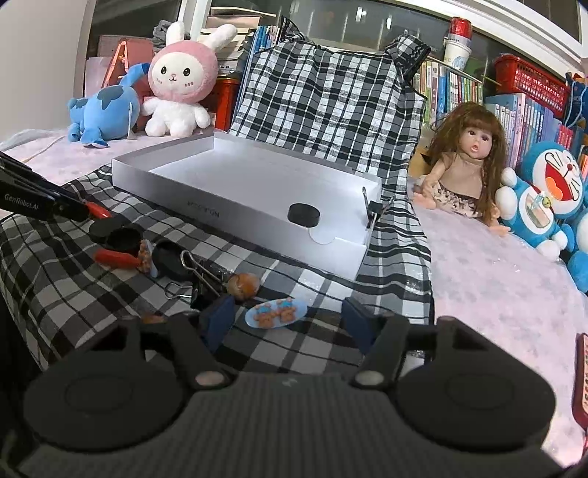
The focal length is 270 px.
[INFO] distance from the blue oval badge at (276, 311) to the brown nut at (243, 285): 3 centimeters
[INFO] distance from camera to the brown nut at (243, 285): 17 centimeters
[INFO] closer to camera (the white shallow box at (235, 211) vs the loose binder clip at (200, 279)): the loose binder clip
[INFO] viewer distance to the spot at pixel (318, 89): 52 centimeters
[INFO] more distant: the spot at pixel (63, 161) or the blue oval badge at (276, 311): the spot at pixel (63, 161)
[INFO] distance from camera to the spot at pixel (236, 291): 17 centimeters
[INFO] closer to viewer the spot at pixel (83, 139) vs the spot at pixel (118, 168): the spot at pixel (118, 168)
